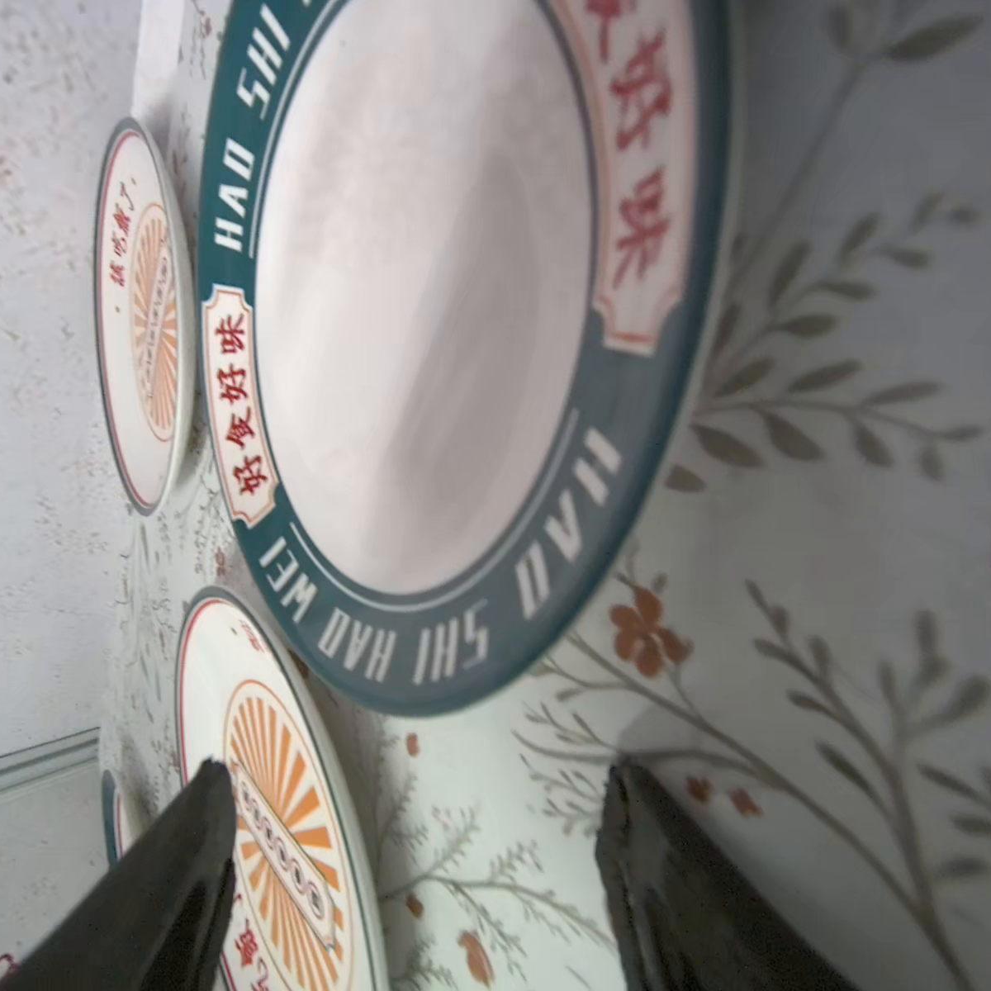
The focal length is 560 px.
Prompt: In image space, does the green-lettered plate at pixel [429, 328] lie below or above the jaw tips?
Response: above

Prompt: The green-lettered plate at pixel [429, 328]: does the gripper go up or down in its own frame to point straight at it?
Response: up

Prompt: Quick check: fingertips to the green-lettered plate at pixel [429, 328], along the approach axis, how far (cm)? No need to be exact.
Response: 7

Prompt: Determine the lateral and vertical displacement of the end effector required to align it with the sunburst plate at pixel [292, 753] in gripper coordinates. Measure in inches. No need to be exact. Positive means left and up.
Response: [2, -3]

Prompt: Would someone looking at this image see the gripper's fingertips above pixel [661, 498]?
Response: no

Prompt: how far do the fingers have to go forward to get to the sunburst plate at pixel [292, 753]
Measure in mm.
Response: 75

